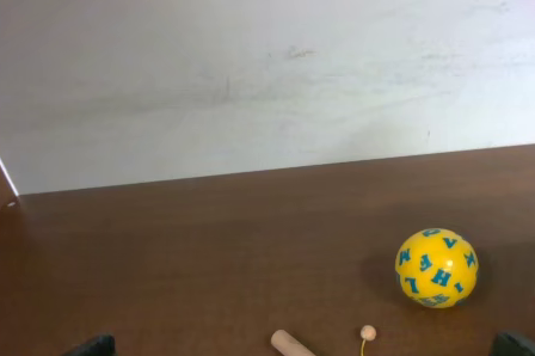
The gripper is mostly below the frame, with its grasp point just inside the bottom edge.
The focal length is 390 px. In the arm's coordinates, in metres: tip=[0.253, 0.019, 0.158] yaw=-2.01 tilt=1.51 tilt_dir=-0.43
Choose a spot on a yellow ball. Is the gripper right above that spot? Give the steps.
Yellow ball: at (435, 264)
Where the gripper would land: below the picture
Offset right in the picture ≈ 0.089 m
Offset up in the picture ≈ 0.187 m
Picture right, in the arm's axes = (cos(yaw), sin(yaw)) = (cos(-2.01), sin(-2.01)) = (-0.425, -0.905)
Picture up, in the arm's axes = (-sin(yaw), cos(yaw)) = (0.905, -0.425)
Move = offset right × picture right + offset up × picture up = 0.089 × (-0.425, -0.905) + 0.187 × (0.905, -0.425) = (0.131, -0.160) m
Goal = tip + move = (0.253, 0.019) + (0.131, -0.160) = (0.384, -0.141) m
Distance to move = √(0.131² + (-0.160)²) = 0.207 m
Lined up (within 0.02 m)? 0.207 ≥ 0.02, so no
